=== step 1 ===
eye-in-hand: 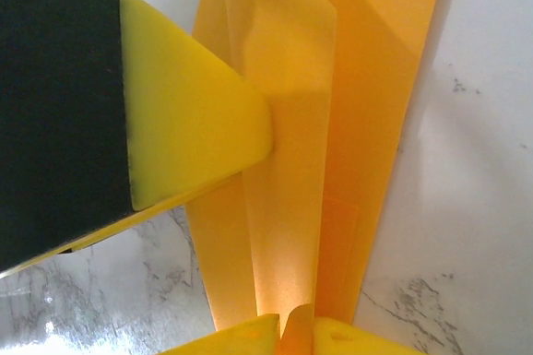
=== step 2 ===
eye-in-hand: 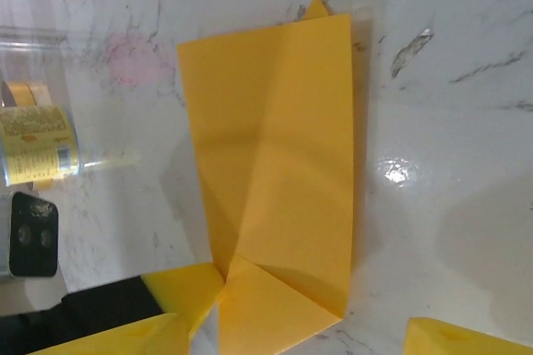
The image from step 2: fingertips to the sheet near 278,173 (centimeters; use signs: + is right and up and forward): (-1, +2, +6)
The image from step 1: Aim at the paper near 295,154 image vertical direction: up
